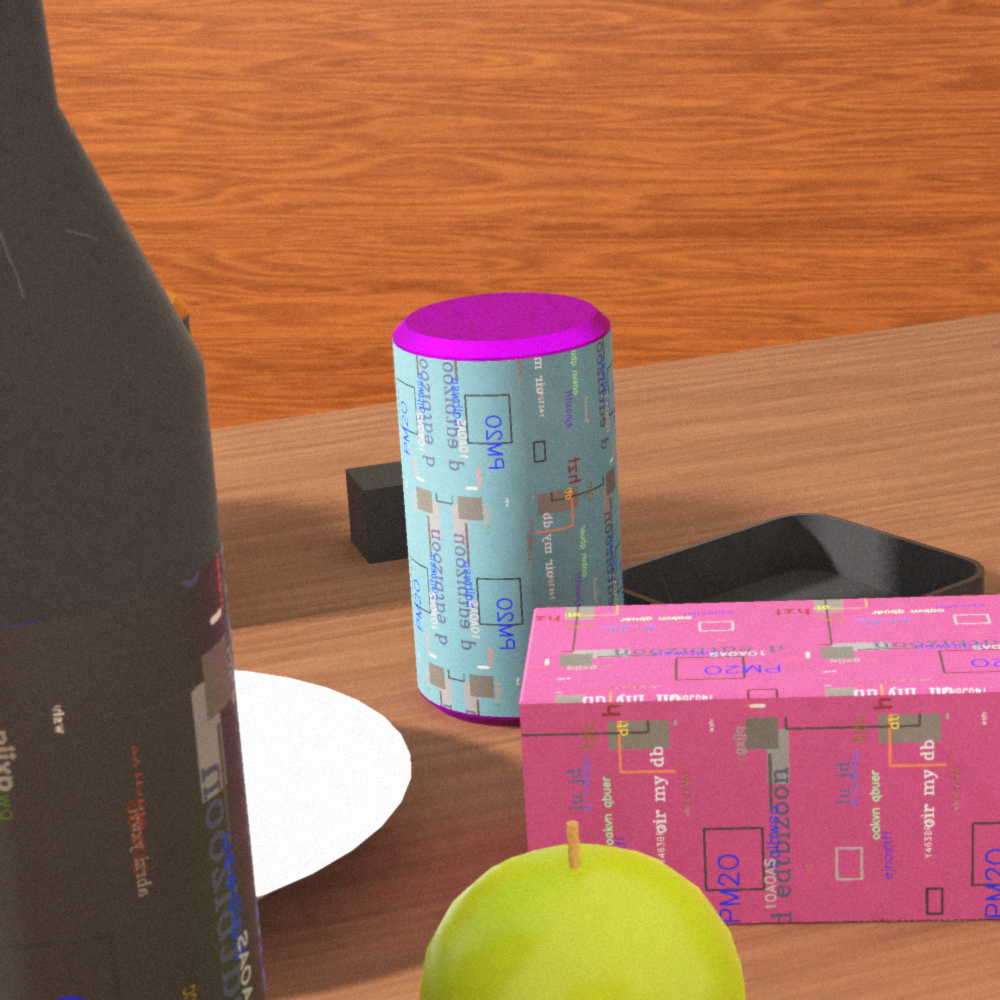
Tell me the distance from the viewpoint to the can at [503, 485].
Around 75.0 cm

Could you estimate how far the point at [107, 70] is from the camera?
Around 351.3 cm

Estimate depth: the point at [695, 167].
Around 335.5 cm

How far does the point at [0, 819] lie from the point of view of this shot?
Around 47.3 cm

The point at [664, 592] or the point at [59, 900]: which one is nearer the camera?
The point at [59, 900]

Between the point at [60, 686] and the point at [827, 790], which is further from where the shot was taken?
The point at [827, 790]

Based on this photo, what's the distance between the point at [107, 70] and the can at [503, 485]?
Around 287.7 cm

